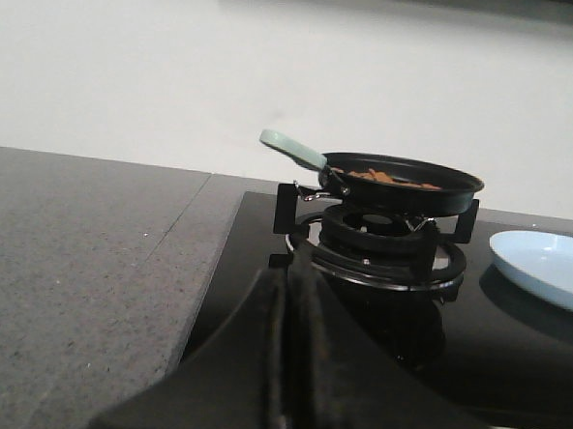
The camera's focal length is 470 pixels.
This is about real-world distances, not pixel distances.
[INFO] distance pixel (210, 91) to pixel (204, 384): 67.9 cm
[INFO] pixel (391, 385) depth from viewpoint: 7.0 cm
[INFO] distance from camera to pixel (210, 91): 70.6 cm
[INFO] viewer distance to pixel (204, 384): 6.8 cm
